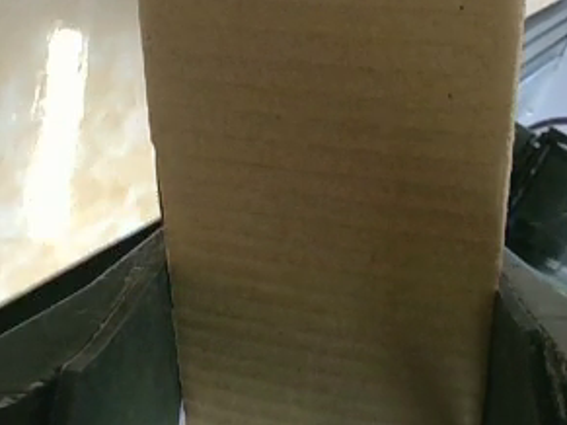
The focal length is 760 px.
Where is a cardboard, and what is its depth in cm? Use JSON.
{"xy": [332, 6], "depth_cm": 9.3}
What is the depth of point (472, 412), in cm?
11.3
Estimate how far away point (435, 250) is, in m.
0.104
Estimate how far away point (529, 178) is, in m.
0.506
